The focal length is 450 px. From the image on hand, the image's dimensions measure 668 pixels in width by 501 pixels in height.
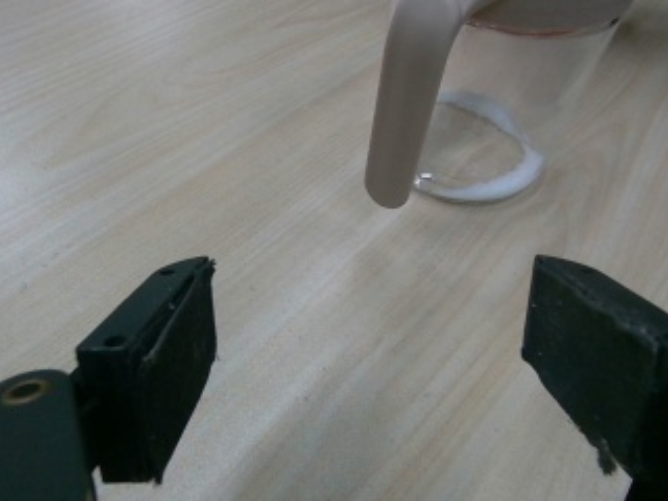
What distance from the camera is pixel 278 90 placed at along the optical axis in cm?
24.3

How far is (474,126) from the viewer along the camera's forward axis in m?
0.201

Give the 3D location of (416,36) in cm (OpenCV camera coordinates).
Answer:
(2.2, -5.7, 12.0)

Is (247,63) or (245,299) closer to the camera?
(245,299)

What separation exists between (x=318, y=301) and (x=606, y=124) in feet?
0.608

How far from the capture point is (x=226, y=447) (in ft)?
0.442

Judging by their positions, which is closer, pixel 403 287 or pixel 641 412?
pixel 641 412

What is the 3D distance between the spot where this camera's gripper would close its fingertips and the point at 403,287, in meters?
0.060

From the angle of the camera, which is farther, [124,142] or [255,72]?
[255,72]

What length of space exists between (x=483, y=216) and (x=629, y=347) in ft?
0.423

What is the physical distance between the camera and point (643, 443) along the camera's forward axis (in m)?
0.068

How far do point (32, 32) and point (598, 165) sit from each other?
0.325 m

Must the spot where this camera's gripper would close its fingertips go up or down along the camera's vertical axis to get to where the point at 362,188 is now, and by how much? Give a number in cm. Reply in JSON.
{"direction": "up", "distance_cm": 3.5}

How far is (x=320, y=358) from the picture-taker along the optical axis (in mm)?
153

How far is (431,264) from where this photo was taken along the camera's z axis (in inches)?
6.99

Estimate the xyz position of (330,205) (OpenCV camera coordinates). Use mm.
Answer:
(-1, -19, 195)

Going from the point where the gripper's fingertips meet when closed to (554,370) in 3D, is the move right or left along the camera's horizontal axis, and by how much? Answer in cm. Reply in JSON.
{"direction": "right", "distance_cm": 3.4}

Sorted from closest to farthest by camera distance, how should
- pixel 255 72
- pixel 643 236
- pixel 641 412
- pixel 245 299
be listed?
1. pixel 641 412
2. pixel 245 299
3. pixel 643 236
4. pixel 255 72

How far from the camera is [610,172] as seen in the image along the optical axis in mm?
213

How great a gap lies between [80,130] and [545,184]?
0.728ft

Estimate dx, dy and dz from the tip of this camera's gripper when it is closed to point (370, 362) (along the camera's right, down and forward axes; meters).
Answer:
(0.002, 0.030, 0.039)

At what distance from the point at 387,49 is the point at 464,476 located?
4.93 inches

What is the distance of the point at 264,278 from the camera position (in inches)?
6.74

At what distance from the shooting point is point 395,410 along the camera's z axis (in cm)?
14.3

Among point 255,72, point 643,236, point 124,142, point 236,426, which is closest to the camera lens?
point 236,426

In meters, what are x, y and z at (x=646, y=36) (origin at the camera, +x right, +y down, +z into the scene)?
(0.206, -0.142, 0.296)

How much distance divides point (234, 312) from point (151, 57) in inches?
7.00
